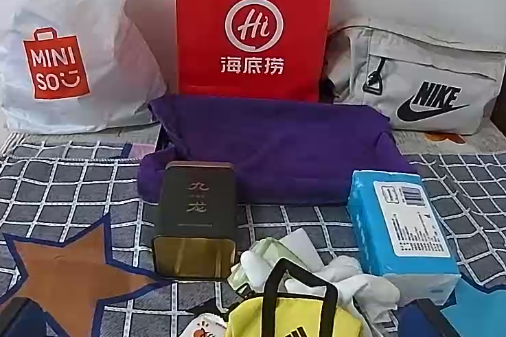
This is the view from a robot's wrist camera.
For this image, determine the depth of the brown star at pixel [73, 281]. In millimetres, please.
Approximately 402 millimetres
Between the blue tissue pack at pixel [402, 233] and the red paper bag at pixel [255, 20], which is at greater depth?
The red paper bag
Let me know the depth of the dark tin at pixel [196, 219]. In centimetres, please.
Approximately 39.8 centimetres
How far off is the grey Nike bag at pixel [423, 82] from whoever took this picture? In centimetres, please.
Approximately 63.0 centimetres
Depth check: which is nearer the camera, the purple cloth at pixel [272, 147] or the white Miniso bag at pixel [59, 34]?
The white Miniso bag
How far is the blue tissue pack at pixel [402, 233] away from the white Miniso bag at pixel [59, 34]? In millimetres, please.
Approximately 469 millimetres
